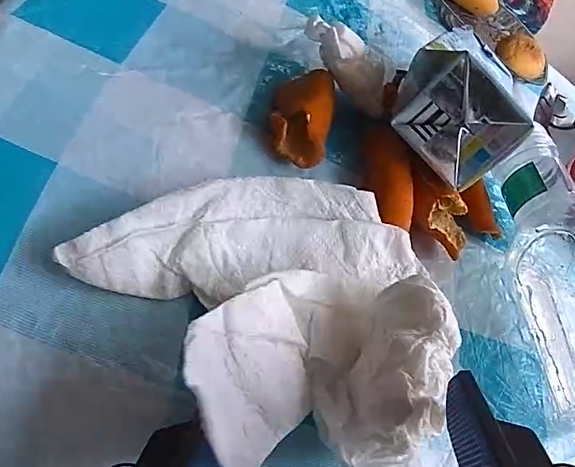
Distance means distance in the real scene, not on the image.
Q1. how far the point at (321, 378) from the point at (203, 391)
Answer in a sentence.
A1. I'd say 33 mm.

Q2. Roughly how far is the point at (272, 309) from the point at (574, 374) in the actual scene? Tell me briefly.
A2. About 180 mm, straight-line.

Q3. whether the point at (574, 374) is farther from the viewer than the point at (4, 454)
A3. yes

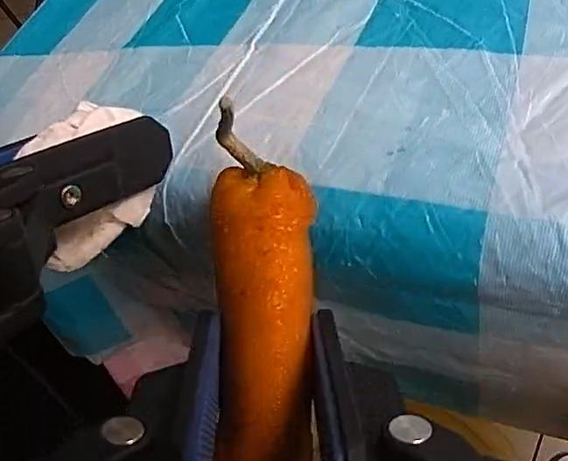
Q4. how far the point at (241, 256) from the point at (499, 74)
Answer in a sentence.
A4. I'd say 88 mm.

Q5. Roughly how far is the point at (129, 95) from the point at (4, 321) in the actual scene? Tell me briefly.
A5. About 135 mm, straight-line.

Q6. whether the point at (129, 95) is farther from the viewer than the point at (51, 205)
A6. yes

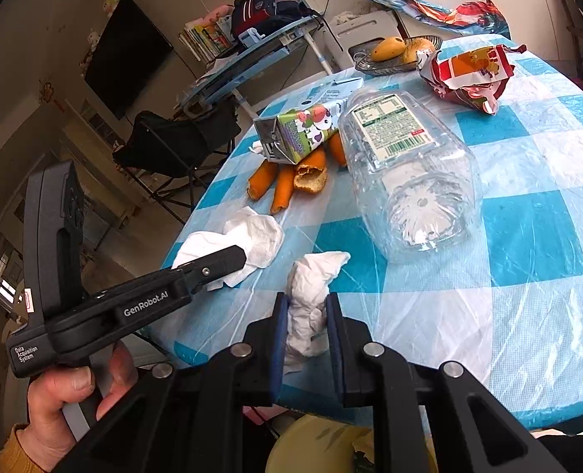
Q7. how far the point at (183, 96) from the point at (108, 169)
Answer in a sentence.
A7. I'd say 3016 mm.

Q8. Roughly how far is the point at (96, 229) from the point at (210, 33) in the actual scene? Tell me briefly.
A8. About 4237 mm, straight-line.

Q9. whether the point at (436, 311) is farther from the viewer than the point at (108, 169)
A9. no

